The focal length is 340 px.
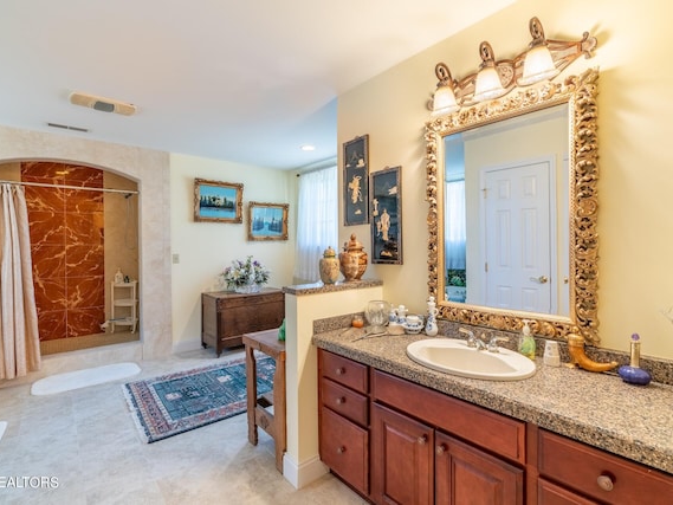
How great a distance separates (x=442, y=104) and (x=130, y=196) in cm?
457

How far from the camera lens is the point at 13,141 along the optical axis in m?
3.18

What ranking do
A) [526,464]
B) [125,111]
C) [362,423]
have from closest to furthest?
[526,464] < [362,423] < [125,111]

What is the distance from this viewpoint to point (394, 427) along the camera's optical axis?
60.1 inches

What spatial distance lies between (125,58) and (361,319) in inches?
84.3

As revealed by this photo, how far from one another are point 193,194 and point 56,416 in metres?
2.65

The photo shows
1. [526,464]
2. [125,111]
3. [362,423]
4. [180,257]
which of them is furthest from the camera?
[180,257]

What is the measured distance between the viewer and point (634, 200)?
1.31 metres

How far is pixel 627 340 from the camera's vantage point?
1.34 m

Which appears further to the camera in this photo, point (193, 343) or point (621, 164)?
point (193, 343)

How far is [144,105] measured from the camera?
2.73m

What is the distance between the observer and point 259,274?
4561 millimetres

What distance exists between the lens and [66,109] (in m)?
2.77

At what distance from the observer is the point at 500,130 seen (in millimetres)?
1682

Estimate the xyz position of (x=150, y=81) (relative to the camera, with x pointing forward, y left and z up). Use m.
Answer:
(2.33, 1.28, 1.18)

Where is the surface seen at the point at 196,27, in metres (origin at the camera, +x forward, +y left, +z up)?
(1.76, 0.73, 1.17)

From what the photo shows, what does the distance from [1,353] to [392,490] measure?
12.2 ft

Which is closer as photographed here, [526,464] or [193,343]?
[526,464]

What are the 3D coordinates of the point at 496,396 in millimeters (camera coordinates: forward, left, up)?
(1155, -539, -488)

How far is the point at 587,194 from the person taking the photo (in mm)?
1398

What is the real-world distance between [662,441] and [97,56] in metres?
3.02

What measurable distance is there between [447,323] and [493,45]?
4.73 feet

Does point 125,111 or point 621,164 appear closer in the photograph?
point 621,164
